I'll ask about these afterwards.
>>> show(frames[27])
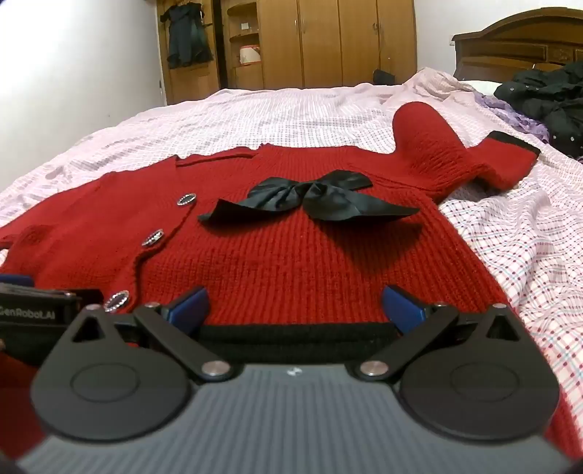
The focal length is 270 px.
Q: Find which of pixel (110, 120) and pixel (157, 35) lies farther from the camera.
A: Pixel (157, 35), by depth.
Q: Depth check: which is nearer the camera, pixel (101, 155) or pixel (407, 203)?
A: Pixel (407, 203), by the look of it.
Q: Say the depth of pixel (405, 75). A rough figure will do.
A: Maybe 2.4 meters.
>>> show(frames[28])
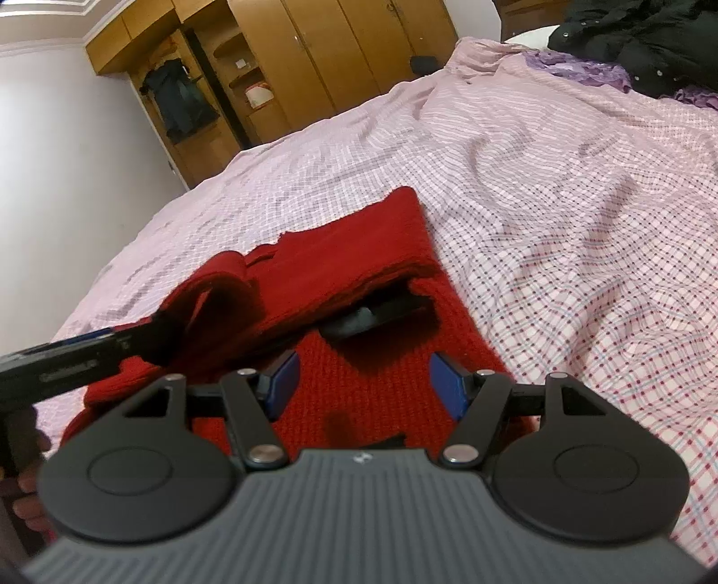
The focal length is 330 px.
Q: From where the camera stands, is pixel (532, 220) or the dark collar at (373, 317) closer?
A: The dark collar at (373, 317) is closer.
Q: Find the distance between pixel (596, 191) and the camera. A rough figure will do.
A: About 0.2 meters.
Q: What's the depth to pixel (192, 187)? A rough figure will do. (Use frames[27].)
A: It's roughly 0.3 meters from the lens.
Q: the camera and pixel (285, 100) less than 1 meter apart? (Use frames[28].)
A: nope
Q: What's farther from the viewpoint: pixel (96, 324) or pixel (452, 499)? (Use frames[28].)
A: pixel (96, 324)
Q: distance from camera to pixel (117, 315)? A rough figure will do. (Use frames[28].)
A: Pixel (117, 315) sits about 0.5 meters away.
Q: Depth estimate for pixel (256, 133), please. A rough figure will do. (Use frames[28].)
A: I'd estimate 2.8 meters.
